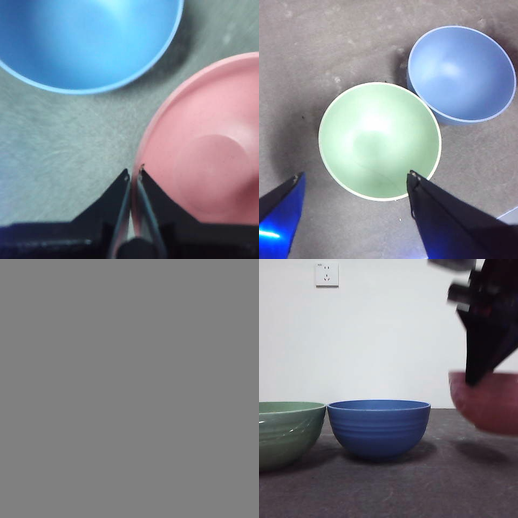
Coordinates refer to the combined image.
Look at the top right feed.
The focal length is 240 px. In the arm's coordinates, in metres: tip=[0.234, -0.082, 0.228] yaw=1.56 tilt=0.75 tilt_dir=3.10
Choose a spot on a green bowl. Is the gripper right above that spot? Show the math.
Green bowl: at (380, 139)
Going straight down, the gripper lands at: (352, 211)
Error right in the picture: about 0.041 m
Error up in the picture: about 0.100 m
Picture right, in the arm's axes = (cos(yaw), sin(yaw)) = (cos(1.56), sin(1.56)) = (0.011, 1.000)
Picture up, in the arm's axes = (-sin(yaw), cos(yaw)) = (-1.000, 0.011)
Move = error right * picture right + error up * picture up = 0.041 * (0.011, 1.000) + 0.100 * (-1.000, 0.011) = (-0.100, 0.042) m
New position = tip + move = (0.234, -0.082) + (-0.100, 0.042) = (0.134, -0.040) m
Distance to move = sqrt((-0.100)^2 + 0.042^2) = 0.108 m
Lined up (within 0.02 m)? 0.108 >= 0.02, so no
